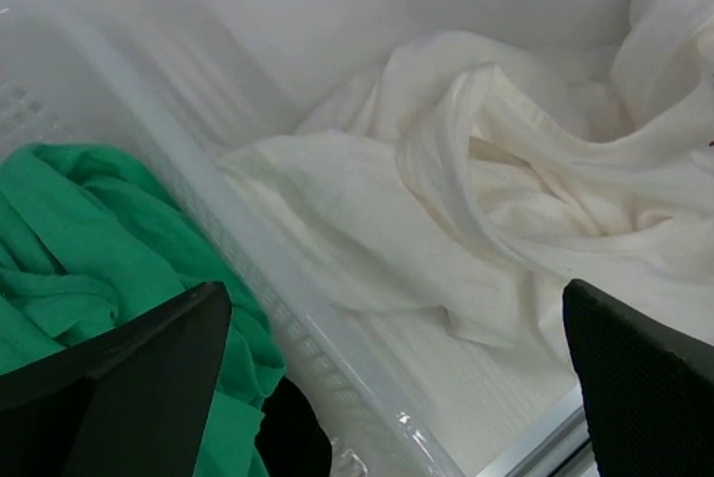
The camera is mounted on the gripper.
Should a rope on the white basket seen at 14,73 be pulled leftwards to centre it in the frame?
no

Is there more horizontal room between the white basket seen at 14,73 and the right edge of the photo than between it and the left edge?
yes

